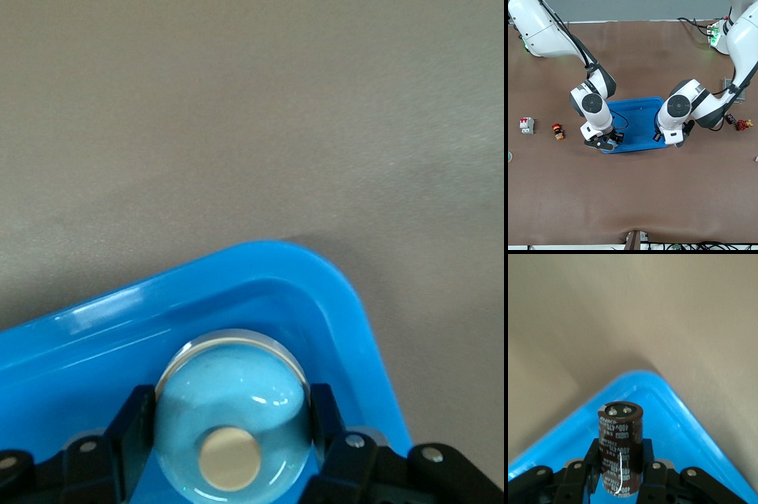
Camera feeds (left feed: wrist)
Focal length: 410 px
Measured from the camera, the tray located at (330, 284) is 14.5cm away.
Measured from the camera, the blue bell located at (229, 420) is 13.6cm away.
Measured from the camera, the surface at (498, 483) is 17.4cm away.
Measured from the camera, the surface at (361, 132) is 17.1cm away.
Measured from the camera, the surface at (89, 342) is 16.2cm away.
Measured from the camera, the surface at (494, 123) is 16.6cm away.
The distance from the camera to the surface at (306, 200) comes out to 17.5cm.
The estimated depth of the surface at (193, 190) from the camera is 17.9cm.
